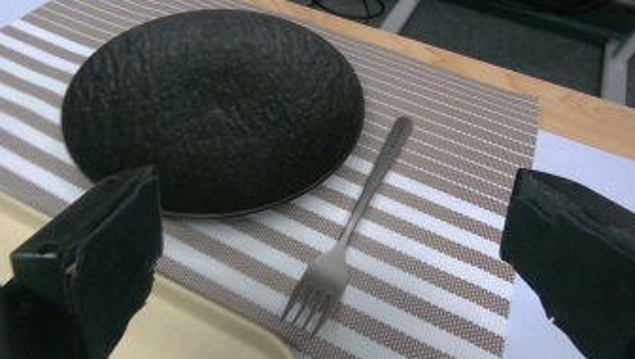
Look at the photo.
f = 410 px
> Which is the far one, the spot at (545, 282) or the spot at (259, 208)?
spot at (259, 208)
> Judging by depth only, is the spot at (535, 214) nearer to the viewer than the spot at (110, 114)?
Yes
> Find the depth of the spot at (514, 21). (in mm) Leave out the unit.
1626
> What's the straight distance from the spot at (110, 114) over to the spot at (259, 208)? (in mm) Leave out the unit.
134
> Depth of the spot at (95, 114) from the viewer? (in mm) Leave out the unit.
269
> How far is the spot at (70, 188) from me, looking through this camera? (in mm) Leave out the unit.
251
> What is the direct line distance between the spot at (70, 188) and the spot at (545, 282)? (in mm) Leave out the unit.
263
